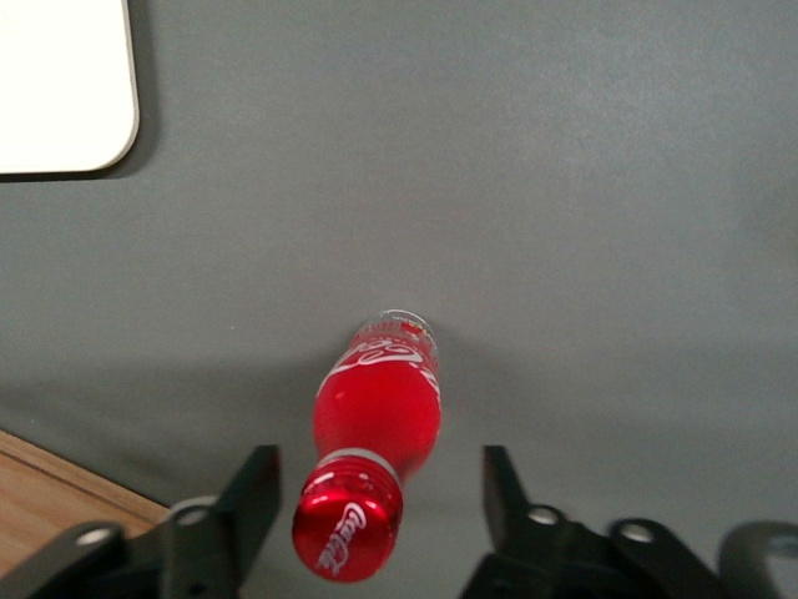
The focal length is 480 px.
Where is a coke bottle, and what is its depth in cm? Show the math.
Location: (378, 399)
Edge pixels: (313, 427), (422, 463)
Size in the image = sqrt((422 - 313)^2 + (463 - 427)^2) = 115 px
Actual size: about 4.2 cm
Depth = focal length * actual size / size in the image = 480 * 4.2 / 115 = 17.5 cm
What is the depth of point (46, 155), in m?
0.285
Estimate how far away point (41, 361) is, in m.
0.307
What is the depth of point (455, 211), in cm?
28.9
